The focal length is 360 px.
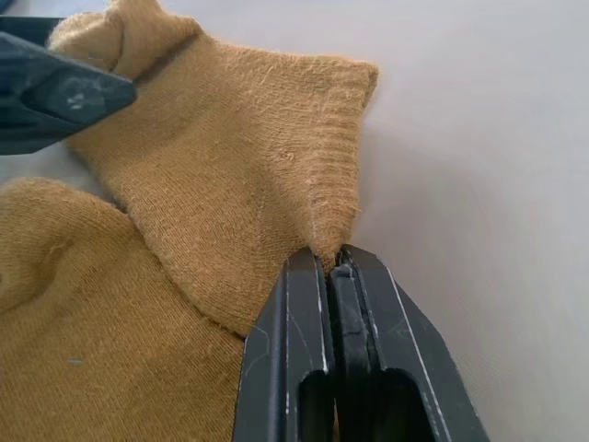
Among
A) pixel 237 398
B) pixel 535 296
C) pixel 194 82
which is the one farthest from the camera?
pixel 194 82

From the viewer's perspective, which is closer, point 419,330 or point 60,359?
point 419,330

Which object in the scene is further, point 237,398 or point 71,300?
point 71,300

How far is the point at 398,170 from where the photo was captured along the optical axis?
117 mm

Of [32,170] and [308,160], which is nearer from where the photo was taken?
[308,160]

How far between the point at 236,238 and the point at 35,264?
5.9 centimetres

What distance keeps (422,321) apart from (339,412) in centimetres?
2.1

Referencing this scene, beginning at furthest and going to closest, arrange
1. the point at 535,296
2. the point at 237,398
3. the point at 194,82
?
the point at 194,82
the point at 535,296
the point at 237,398

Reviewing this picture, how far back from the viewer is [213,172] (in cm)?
11.9

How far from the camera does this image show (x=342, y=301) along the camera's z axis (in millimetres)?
68

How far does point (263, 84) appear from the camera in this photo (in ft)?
0.417

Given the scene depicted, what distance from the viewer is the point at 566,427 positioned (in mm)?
79

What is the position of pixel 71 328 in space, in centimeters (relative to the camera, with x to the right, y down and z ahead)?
(-6.3, 3.1, 10.3)

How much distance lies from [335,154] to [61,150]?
0.415 ft

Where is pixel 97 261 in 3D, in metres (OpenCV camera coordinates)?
(-0.058, 0.012, 0.109)

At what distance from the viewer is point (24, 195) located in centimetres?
10.9

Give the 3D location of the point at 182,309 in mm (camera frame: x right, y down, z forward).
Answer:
(-30, 25, 100)

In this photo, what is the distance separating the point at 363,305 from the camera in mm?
67

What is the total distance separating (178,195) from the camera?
0.117 metres

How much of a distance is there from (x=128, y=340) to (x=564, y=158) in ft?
0.460

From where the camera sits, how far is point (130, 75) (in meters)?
0.140
